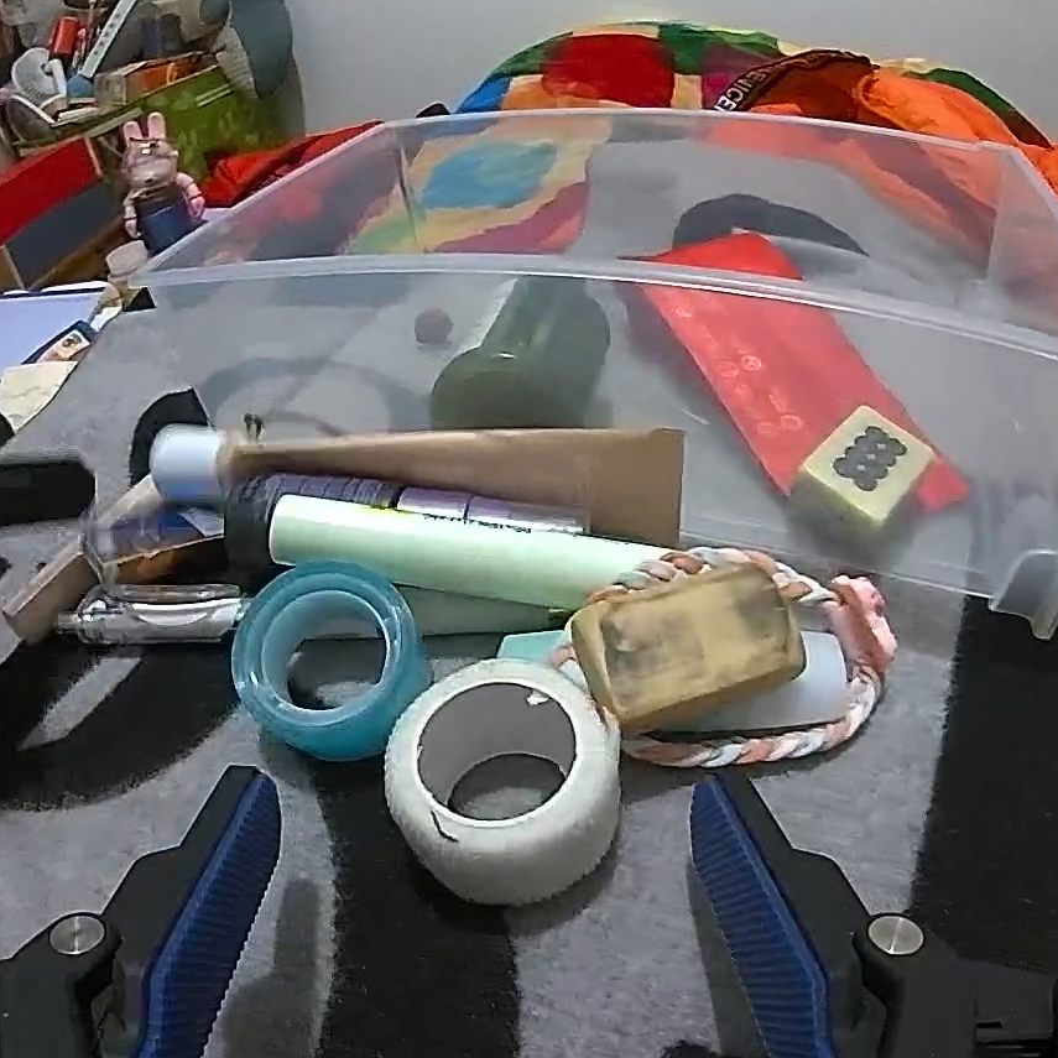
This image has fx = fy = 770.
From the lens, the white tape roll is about 0.13m away.
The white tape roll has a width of 0.04m.
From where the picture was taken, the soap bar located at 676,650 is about 0.13m away.
